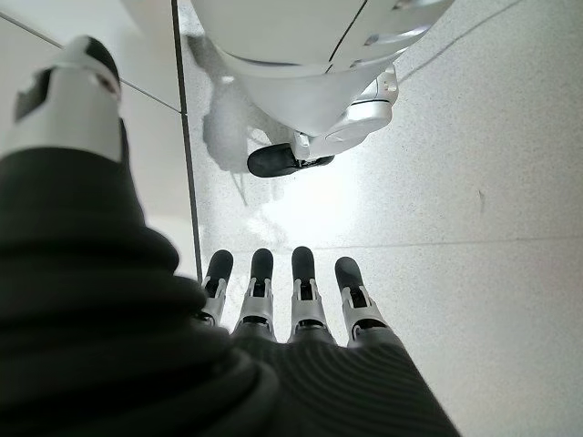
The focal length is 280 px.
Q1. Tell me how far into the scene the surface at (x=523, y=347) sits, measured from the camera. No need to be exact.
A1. 26 inches

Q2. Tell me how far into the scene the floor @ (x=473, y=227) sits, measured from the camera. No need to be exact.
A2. 24 inches

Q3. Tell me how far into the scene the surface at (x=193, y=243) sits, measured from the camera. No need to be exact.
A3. 22 inches

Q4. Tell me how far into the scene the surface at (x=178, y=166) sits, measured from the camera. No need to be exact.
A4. 19 inches

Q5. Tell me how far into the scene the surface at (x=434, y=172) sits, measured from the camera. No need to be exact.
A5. 24 inches

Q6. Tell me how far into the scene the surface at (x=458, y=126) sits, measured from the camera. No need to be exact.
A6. 23 inches

